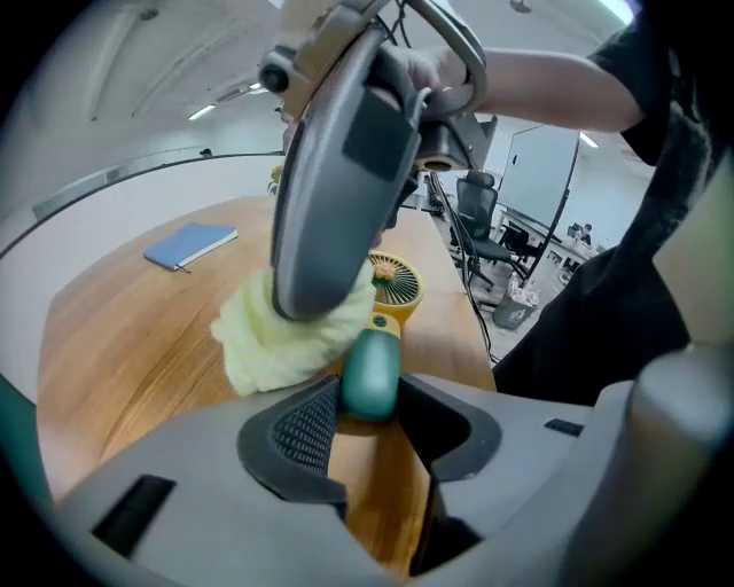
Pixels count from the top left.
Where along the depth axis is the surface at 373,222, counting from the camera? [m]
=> Roughly 0.064 metres from the viewpoint.
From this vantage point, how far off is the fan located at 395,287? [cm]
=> Somewhere near 13.2 centimetres.
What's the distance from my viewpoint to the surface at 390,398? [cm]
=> Its depth is about 8.2 centimetres.
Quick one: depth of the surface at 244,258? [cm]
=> About 23.9 centimetres from the camera.
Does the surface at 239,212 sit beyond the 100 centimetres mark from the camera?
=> no
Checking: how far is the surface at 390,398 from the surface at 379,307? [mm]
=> They're about 59 millimetres apart.
